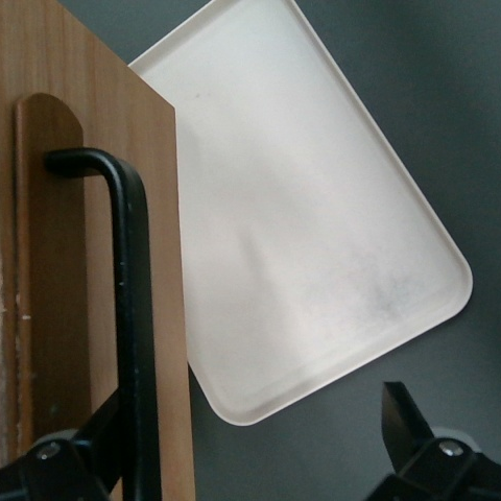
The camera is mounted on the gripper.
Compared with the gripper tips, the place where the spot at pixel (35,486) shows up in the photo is lower.
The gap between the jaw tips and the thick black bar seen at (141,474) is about 50 mm.
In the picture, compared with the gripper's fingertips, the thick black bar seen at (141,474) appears lower.
